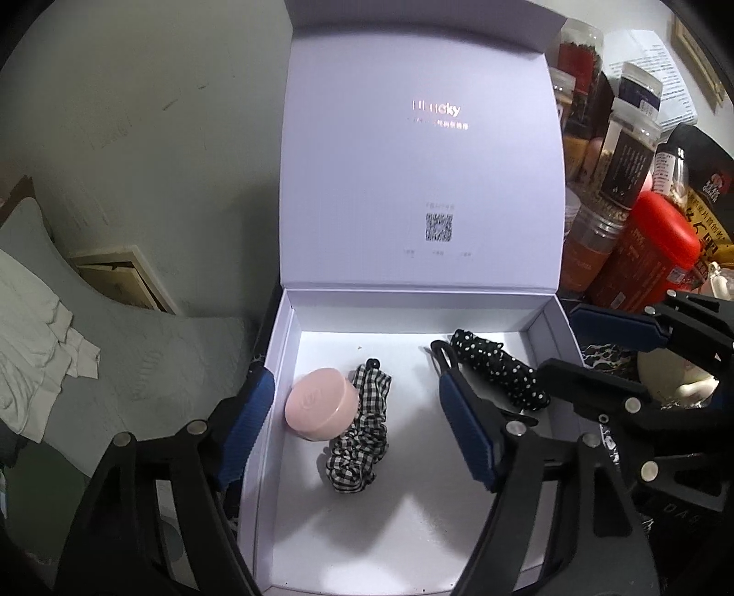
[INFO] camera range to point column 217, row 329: 0.594 metres
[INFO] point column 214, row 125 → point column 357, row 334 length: 0.361 metres
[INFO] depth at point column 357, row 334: 0.216 metres
